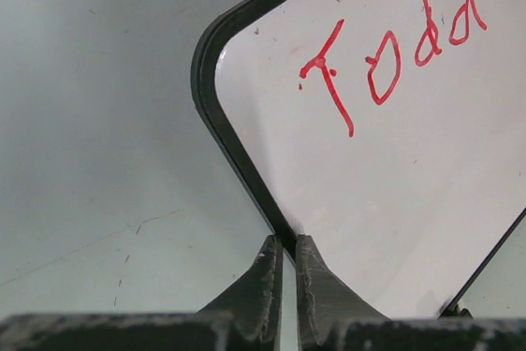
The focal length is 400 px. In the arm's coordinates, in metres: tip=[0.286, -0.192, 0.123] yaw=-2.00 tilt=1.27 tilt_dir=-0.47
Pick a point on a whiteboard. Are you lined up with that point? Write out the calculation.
Whiteboard: at (402, 90)
Going straight down, the gripper lands at: (270, 297)
Error right in the image: about 0.041 m
Error up in the image: about 0.061 m
Image right, in the arm's axes = (cos(yaw), sin(yaw)) = (cos(-2.00), sin(-2.00)) = (-0.416, -0.909)
Image up, in the arm's axes = (-sin(yaw), cos(yaw)) = (0.909, -0.416)
Move = error right * image right + error up * image up = 0.041 * (-0.416, -0.909) + 0.061 * (0.909, -0.416) = (0.038, -0.063) m
Target = tip + move = (0.286, -0.192) + (0.038, -0.063) = (0.324, -0.255) m
Distance to move = sqrt(0.038^2 + (-0.063)^2) = 0.074 m
Lined up (within 0.02 m)? 0.074 >= 0.02, so no
